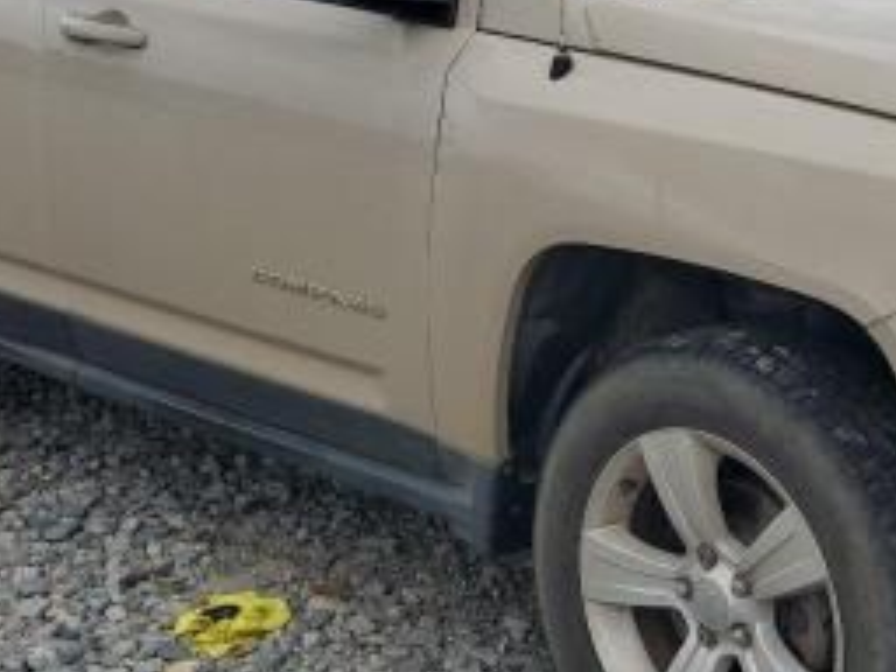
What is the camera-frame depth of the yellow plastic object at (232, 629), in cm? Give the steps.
Opposite edges: (187, 651), (283, 597)
True size parallel to the image plane ≈ 22.3 cm
Size in the image = √((283 − 187)² + (651 − 597)²) = 110 px
Focal length ≈ 1830 px
Distance = focal length × true size ÷ size in the image = 1830 × 22.3 ÷ 110 = 371.0 cm
